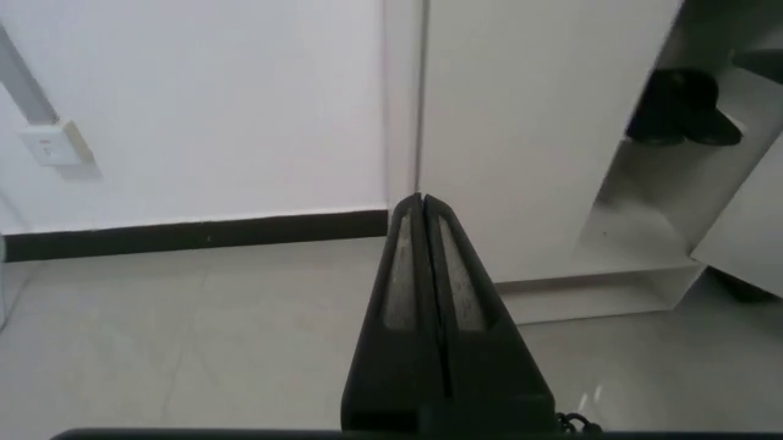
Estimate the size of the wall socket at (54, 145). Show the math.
Real size ≈ 5.6 cm
Endpoints: (52, 125), (57, 165)
Apparent size = sqrt((57 - 52)^2 + (165 - 125)^2) = 40 px
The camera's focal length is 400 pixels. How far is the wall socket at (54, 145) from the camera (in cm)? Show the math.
Depth = focal length * real size / apparent size = 400 * 5.6 / 40 = 56.0 cm
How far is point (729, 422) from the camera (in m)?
0.50
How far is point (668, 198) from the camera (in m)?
0.56
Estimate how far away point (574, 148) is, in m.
0.40
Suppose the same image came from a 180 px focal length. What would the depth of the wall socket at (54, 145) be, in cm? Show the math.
Depth = focal length * real size / apparent size = 180 * 5.6 / 40 = 25.2 cm
